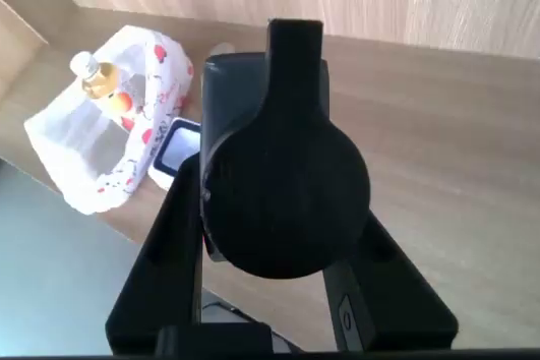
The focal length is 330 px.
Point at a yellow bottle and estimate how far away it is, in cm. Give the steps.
Position in the image: (99, 74)
Opposite edges: (89, 97), (118, 69)
Size in the image = sqrt((118 - 89)^2 + (97 - 69)^2) = 40 px
Real size ≈ 6.6 cm
Distance = focal length * real size / size in the image = 330 * 6.6 / 40 = 54.5 cm
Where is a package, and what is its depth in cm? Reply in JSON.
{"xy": [97, 157], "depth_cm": 65.3}
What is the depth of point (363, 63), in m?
0.537
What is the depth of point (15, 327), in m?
1.464
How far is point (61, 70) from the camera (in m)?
0.866
